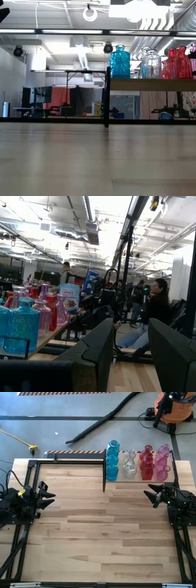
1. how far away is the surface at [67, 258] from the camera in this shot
448 centimetres.
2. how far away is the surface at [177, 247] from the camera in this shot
389 centimetres.
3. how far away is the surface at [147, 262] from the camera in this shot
407 centimetres.
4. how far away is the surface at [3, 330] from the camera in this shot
38 centimetres.
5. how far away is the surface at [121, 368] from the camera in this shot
68 centimetres.
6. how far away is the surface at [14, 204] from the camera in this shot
365 centimetres.
